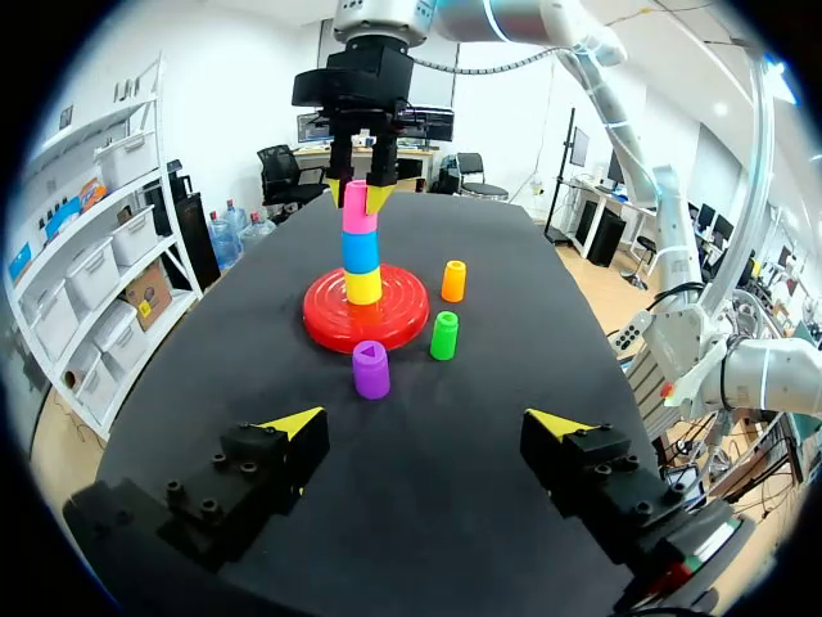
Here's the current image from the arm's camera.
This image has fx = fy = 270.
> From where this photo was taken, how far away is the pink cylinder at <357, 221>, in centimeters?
Depth: 27.6 centimeters.
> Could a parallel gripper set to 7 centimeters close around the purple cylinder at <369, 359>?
Yes
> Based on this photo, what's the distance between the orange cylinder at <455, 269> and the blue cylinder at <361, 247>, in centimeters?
roughly 13.8 centimeters
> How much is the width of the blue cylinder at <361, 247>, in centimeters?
About 4.1 centimeters across.
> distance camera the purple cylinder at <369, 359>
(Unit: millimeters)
The purple cylinder at <369, 359> sits about 237 millimeters away.
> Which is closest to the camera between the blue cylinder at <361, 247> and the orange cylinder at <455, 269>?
The blue cylinder is closest.
